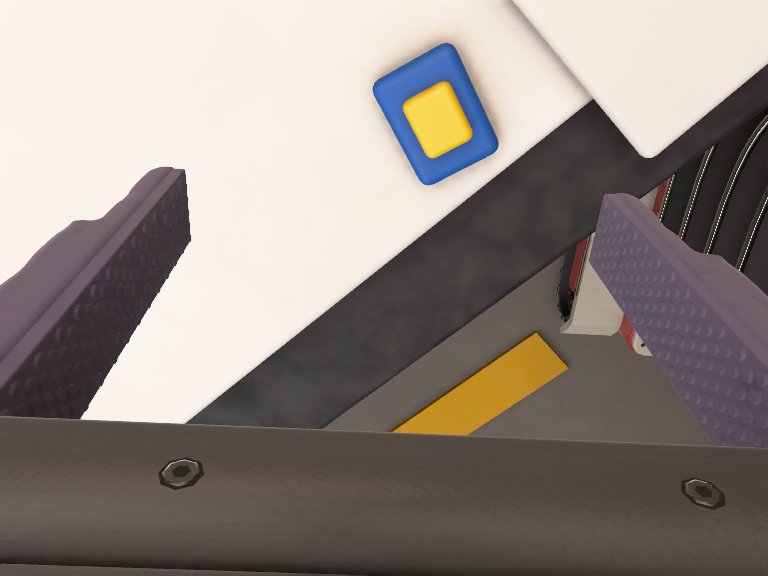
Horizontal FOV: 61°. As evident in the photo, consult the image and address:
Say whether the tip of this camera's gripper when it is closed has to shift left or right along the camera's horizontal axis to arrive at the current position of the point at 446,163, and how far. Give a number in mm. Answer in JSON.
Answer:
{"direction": "right", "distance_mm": 46}

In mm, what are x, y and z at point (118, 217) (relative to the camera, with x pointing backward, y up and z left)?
(-160, 17, 65)

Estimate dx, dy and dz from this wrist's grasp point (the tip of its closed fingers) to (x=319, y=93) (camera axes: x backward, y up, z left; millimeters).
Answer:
(-299, 128, 53)

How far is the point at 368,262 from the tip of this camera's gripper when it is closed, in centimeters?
36.8

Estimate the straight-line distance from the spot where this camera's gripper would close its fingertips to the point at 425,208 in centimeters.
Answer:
34.9

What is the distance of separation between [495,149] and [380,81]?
0.104 m

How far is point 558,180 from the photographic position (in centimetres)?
58.3

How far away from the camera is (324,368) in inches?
26.54

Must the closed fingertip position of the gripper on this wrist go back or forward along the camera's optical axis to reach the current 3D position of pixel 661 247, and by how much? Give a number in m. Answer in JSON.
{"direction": "back", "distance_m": 0.040}

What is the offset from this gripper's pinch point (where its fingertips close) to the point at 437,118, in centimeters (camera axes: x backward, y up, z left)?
(-28.4, 10.5, -3.7)

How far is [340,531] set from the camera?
0.066 metres

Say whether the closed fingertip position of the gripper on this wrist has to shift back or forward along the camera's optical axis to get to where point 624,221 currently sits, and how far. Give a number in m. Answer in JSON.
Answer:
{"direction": "back", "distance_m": 0.021}

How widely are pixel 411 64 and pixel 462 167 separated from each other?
89 millimetres

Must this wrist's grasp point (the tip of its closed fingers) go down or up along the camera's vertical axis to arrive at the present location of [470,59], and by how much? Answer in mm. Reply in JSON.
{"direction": "up", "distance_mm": 151}

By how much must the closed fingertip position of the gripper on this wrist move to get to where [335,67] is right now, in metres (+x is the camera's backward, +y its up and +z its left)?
(-0.290, 0.145, 0.040)

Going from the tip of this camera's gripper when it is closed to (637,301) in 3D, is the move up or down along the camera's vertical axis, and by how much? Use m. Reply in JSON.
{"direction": "down", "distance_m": 0.026}

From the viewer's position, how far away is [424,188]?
543mm

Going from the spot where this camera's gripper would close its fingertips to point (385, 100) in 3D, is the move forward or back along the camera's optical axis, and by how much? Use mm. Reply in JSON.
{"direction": "forward", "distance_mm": 285}

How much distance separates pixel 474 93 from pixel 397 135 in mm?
66

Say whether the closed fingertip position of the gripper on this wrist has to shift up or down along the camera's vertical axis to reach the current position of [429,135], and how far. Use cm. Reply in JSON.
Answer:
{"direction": "up", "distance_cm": 9.3}
